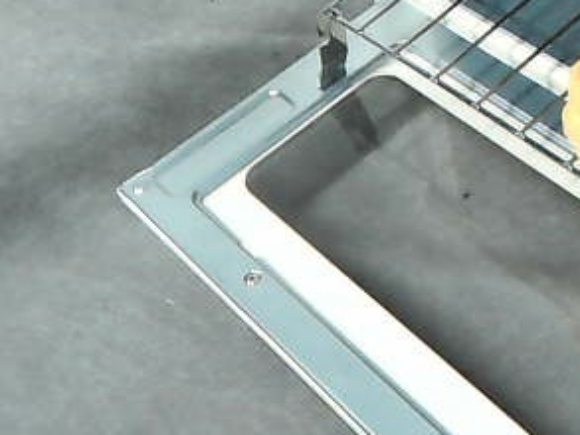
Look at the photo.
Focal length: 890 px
Find the distance between the door @ (x=375, y=354) and the camera.
=> about 32.6 centimeters
If I'm looking through this camera, how far away is pixel (x=422, y=16)?
=> about 43.7 centimeters
Which has the larger depth value, pixel (x=240, y=256) or pixel (x=386, y=68)?
=> pixel (x=386, y=68)
Measure how far pixel (x=147, y=374) and the door @ (x=375, y=354) are from each other.
=> about 11.8 centimeters
How far does pixel (x=523, y=234) lie from the point of view of this shot?
=> about 38.7 centimeters
